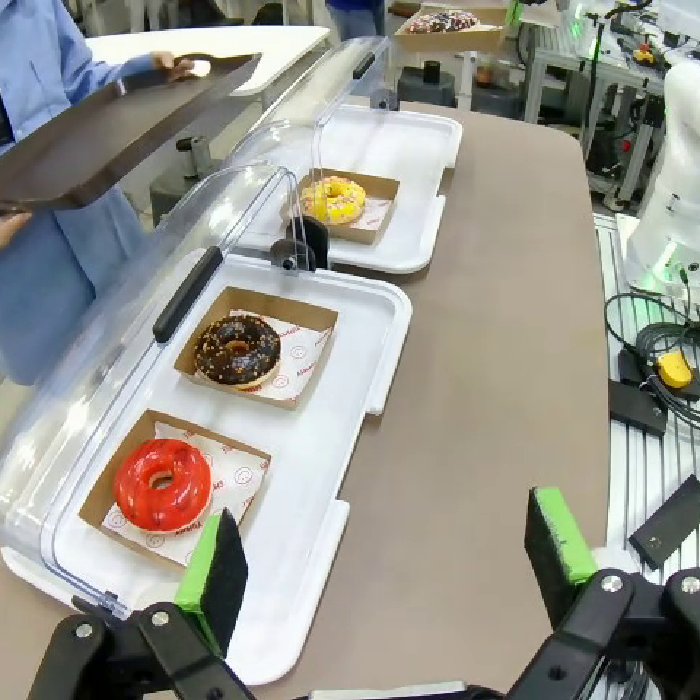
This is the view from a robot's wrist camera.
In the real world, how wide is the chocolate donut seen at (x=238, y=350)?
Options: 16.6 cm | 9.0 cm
9.0 cm
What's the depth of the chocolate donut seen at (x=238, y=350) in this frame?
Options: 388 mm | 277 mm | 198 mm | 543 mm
543 mm
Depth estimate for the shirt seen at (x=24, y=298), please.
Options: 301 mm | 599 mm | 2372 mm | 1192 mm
599 mm
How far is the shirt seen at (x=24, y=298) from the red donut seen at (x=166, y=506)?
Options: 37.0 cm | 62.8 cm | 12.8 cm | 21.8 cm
37.0 cm
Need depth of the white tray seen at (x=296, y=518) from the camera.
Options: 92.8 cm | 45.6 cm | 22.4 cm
45.6 cm
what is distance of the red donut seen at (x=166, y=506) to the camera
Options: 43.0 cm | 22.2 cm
43.0 cm
